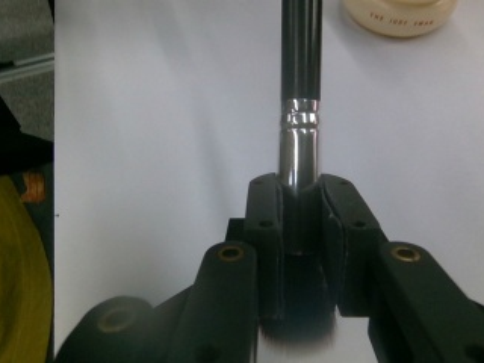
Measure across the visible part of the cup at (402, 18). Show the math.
True size: about 8.0 cm
Edges: (353, 18), (448, 18)
Size in pixels = 448 - 353 = 95 px
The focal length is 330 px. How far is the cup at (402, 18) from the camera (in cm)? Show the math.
Depth = focal length * true size / size in pixels = 330 * 8.0 / 95 = 27.8 cm
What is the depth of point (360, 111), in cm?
25.3
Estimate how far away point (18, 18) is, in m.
1.44
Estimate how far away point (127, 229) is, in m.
0.21
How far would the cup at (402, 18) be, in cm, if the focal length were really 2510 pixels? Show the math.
Depth = focal length * true size / size in pixels = 2510 * 8.0 / 95 = 211.4 cm
